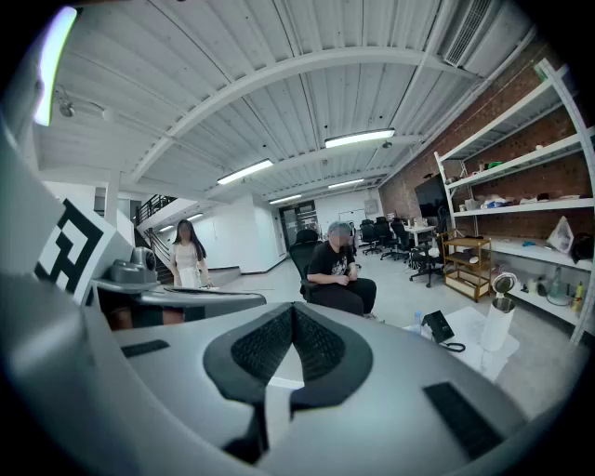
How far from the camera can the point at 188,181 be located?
2740mm

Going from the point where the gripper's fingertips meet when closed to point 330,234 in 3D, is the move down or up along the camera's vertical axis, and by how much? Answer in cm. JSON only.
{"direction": "up", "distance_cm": 7.2}

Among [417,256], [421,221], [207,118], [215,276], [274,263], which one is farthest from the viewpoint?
[274,263]

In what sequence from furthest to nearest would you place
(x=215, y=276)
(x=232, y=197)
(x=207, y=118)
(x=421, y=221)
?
(x=232, y=197)
(x=215, y=276)
(x=421, y=221)
(x=207, y=118)

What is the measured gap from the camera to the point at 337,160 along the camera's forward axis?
3378 mm

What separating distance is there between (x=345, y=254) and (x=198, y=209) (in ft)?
18.767

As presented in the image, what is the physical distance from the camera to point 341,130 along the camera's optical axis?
215.2cm

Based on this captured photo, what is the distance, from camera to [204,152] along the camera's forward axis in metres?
2.018

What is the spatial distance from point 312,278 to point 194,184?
363.8 cm

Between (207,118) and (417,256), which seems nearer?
(207,118)

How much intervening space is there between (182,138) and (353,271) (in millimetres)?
2907

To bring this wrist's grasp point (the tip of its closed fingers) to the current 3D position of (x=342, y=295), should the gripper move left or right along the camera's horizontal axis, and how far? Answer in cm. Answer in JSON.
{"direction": "right", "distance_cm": 41.2}

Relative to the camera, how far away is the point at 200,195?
3434 millimetres

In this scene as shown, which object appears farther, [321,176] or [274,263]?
[274,263]

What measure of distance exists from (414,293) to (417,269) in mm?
934

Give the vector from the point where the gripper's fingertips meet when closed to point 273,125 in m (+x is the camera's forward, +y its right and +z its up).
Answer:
(1.715, -0.327, 1.779)

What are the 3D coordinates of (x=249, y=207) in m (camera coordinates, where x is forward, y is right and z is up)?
(4.601, -1.560, 0.984)

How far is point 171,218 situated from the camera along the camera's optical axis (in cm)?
467.0

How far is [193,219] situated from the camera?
5265 mm

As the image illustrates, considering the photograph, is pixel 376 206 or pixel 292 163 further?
pixel 376 206

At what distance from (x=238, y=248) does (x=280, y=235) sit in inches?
66.03

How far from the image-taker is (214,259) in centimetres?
510.4

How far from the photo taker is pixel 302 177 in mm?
4183

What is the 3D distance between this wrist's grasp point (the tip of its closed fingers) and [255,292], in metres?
3.238

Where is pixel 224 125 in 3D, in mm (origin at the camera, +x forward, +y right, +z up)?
(1584, -1021, 1597)

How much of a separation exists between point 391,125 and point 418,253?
7.955ft

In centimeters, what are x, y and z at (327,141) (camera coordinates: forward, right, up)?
(192.9, 50.6, 148.9)
